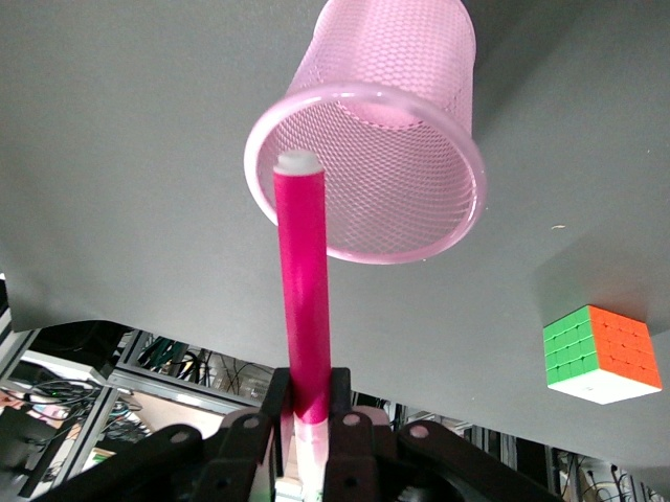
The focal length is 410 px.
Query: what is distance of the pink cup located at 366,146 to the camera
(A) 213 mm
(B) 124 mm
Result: (A) 213 mm
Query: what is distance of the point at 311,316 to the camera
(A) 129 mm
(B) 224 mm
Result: (A) 129 mm
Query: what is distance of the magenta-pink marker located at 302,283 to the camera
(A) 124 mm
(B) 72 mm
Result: (A) 124 mm
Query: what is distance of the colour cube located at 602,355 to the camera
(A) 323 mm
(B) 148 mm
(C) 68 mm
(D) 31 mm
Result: (A) 323 mm
